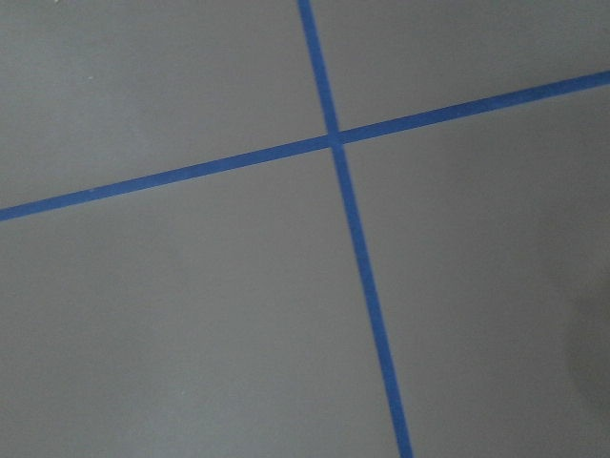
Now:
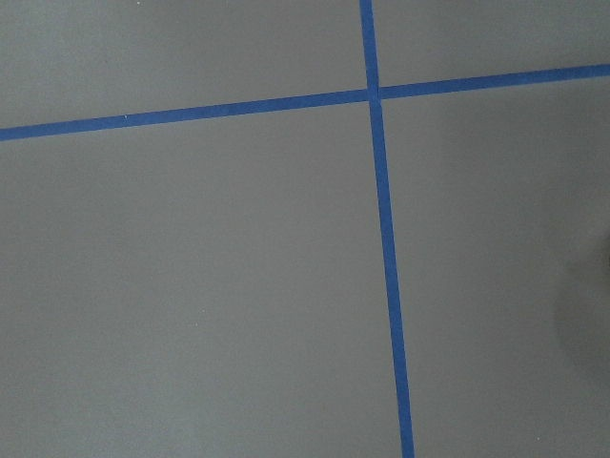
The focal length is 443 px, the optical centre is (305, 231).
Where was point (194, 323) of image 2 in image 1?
[211, 359]
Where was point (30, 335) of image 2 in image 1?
[55, 375]
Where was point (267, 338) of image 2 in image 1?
[284, 372]
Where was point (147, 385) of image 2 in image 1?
[168, 422]
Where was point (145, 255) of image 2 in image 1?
[159, 292]
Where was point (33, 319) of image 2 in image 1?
[58, 359]
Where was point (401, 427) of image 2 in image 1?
out of view
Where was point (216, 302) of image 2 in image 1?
[231, 337]
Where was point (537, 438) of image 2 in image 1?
out of view
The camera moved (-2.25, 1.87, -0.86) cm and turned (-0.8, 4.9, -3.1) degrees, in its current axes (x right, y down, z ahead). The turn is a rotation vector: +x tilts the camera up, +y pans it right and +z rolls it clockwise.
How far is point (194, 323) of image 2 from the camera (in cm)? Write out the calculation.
Match in image 1: (211, 359)
Lens distortion: small
With the camera's turn undone = (211, 359) rotated by (0.8, -4.9, 3.1) degrees = (164, 349)
Parallax in x = 164 - 194 = -30 px
Pixels from centre = 164 - 305 = -141 px
Depth = (focal length · move right - pixels from centre · move ahead) / parallax = (443 · (-2.25) - (-141) · (-0.86)) / (-30) = (-996.75 - 121.26) / (-30) = -1118.01 / (-30) = 37.3 cm
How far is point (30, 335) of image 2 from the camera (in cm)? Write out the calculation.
Match in image 1: (55, 375)
Lens distortion: small
With the camera's turn undone = (55, 375) rotated by (0.8, -4.9, 3.1) degrees = (-4, 360)
Parallax in x = -4 - 30 = -34 px
Pixels from centre = -4 - 305 = -309 px
Depth = (focal length · move right - pixels from centre · move ahead) / parallax = (443 · (-2.25) - (-309) · (-0.86)) / (-34) = (-996.75 - 265.74) / (-34) = -1262.49 / (-34) = 37.1 cm
